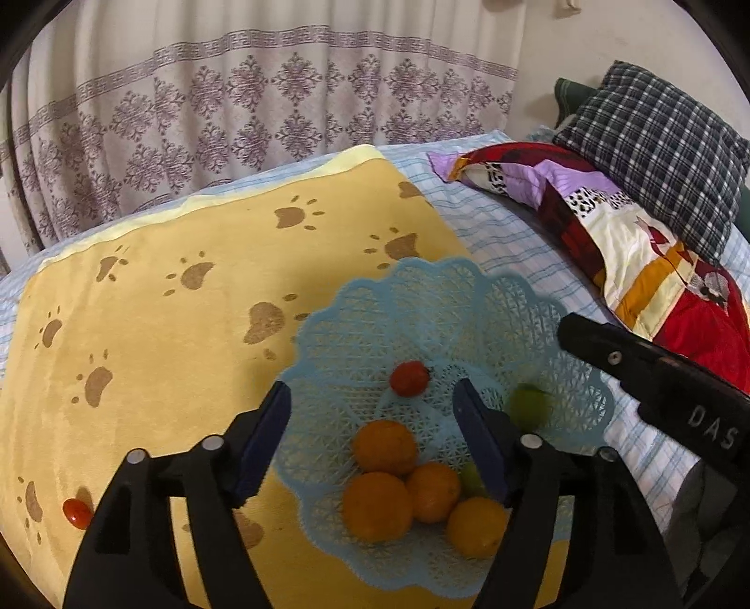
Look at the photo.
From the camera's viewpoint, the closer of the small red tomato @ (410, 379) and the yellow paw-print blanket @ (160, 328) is the small red tomato.
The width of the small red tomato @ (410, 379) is 2.7 cm.
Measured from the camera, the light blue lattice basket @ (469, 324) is 21.3 cm away.
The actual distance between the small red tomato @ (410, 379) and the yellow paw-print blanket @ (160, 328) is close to 23.1 cm.
